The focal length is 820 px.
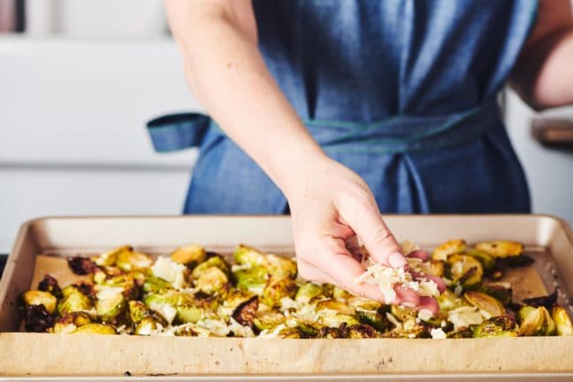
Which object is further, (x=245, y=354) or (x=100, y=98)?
(x=100, y=98)

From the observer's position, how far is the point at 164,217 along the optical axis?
52.8 inches

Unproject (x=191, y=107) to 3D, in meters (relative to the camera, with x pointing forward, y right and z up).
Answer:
(2.62, -0.30, 0.27)

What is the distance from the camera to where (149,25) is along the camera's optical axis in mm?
2910

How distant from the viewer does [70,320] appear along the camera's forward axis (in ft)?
3.57

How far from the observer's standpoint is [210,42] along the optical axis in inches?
45.8

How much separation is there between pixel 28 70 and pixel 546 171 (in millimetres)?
1785

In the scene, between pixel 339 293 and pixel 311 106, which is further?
pixel 311 106

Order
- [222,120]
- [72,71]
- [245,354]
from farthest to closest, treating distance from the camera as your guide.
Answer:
[72,71], [222,120], [245,354]

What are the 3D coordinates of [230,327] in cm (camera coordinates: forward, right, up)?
(110, -7, -18)

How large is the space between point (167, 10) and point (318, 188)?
51cm

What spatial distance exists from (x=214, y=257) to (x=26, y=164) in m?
1.66

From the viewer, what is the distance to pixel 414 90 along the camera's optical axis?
1485 millimetres

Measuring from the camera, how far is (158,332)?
3.54 ft

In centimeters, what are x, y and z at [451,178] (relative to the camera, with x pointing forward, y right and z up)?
(153, 31, 2)

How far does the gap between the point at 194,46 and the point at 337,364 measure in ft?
1.67

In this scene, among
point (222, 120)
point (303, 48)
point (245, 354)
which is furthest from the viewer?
point (303, 48)

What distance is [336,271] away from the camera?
35.3 inches

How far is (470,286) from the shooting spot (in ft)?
3.99

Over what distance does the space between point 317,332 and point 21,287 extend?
1.44 ft

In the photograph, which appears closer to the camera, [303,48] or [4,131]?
[303,48]

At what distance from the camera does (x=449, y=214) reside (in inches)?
53.8

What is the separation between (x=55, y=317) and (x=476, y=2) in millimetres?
904
